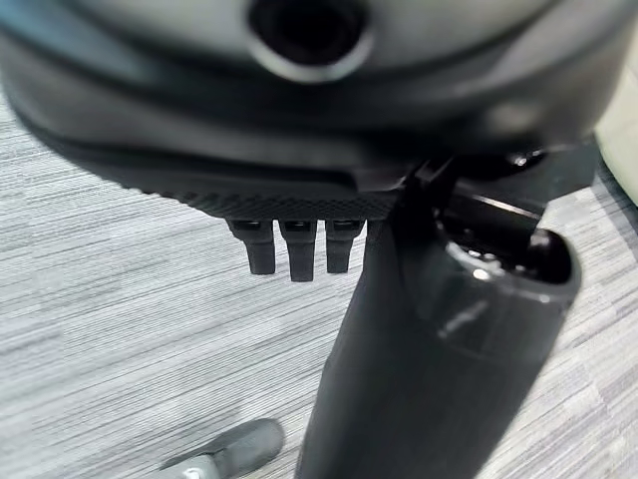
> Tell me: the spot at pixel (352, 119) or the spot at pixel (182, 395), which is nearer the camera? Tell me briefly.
the spot at pixel (352, 119)
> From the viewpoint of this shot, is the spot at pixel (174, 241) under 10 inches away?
no
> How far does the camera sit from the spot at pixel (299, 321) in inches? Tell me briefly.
Approximately 22.5 inches.
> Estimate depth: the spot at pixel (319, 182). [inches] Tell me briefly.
2.4 inches, roughly.
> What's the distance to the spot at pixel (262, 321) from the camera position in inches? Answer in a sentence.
The spot at pixel (262, 321) sits about 22.1 inches away.
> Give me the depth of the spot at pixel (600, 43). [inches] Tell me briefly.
About 1.8 inches.
